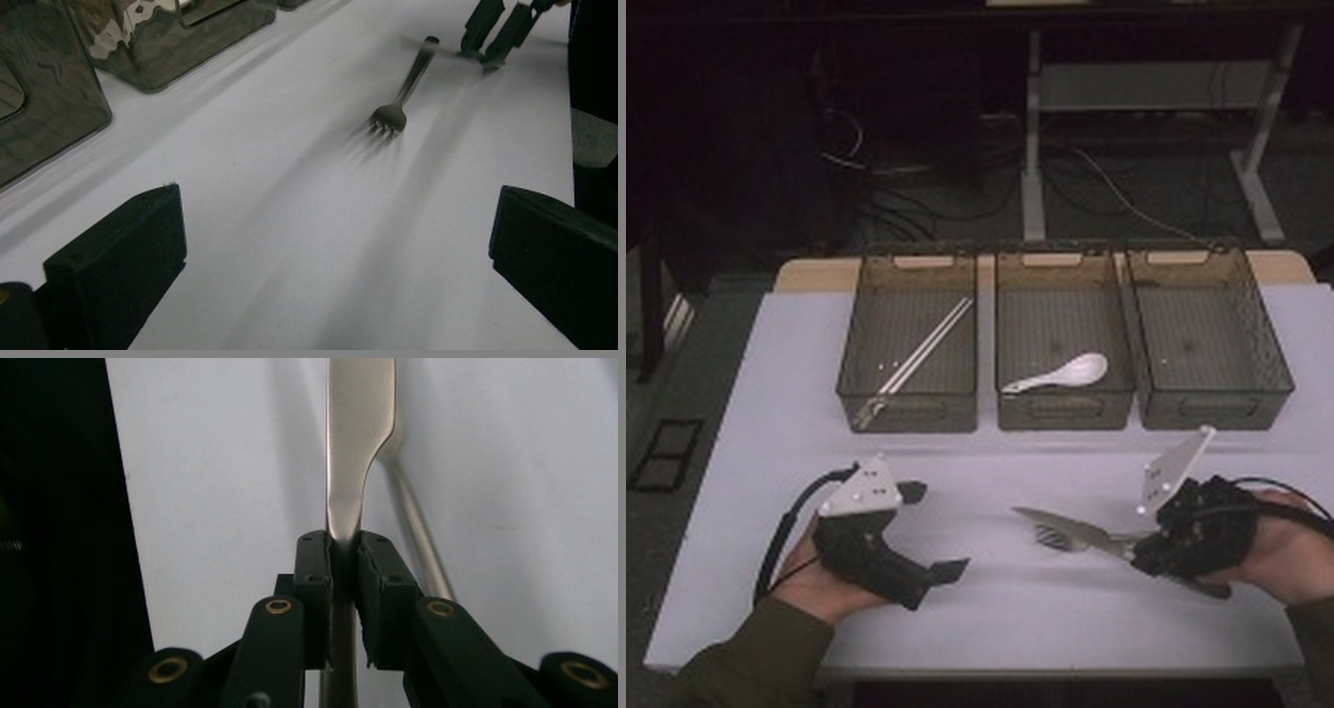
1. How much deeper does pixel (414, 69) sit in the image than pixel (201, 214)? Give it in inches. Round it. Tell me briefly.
The gap is 4 in.
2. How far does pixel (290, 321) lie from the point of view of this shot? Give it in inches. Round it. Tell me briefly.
The camera is 5 in from pixel (290, 321).
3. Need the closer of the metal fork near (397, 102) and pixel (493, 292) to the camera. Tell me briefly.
Pixel (493, 292).
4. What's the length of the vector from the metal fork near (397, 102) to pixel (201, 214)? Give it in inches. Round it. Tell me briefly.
Around 6 in.
